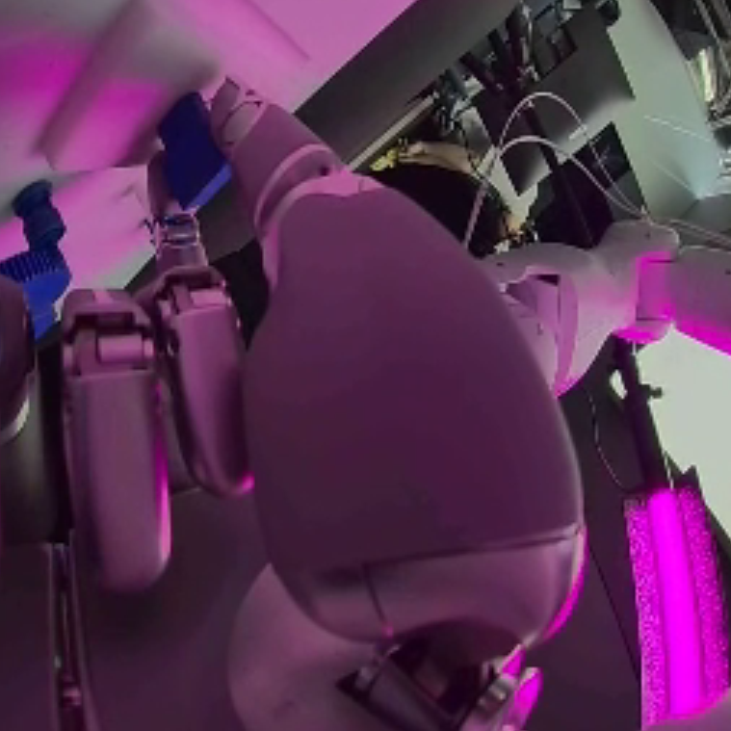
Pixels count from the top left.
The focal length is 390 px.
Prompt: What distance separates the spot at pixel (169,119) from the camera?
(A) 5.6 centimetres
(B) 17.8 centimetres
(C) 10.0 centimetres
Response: (C)

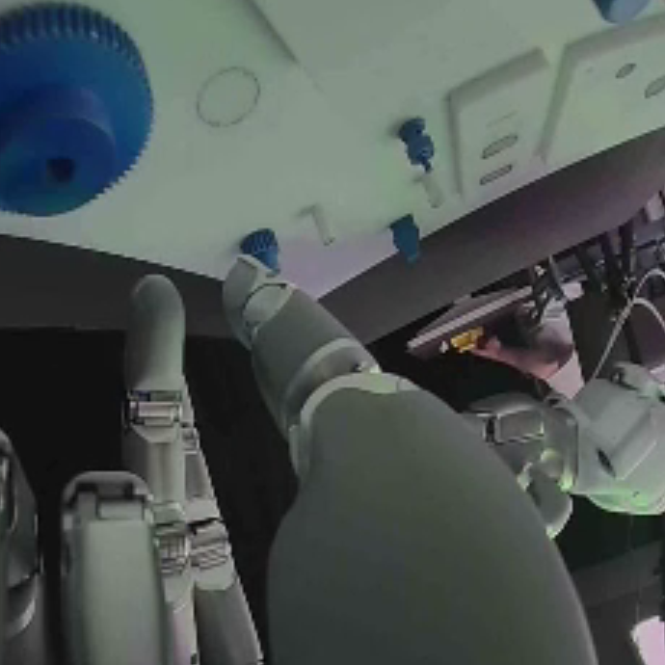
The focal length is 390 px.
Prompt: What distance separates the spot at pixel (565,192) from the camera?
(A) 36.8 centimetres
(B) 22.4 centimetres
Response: (A)

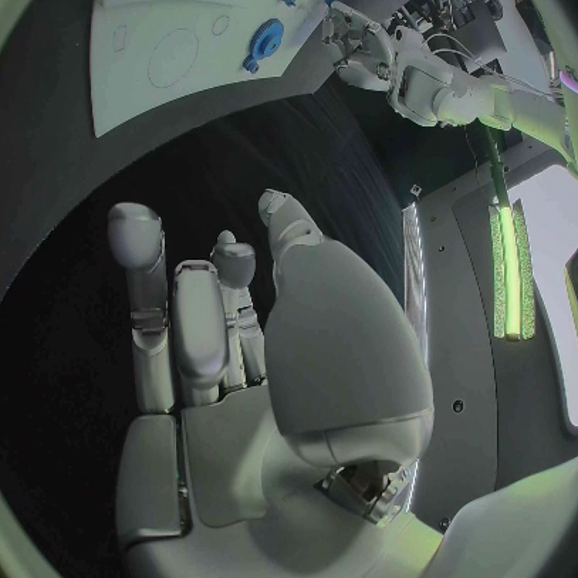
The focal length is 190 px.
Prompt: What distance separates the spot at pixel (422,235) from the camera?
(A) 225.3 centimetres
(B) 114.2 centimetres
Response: (A)

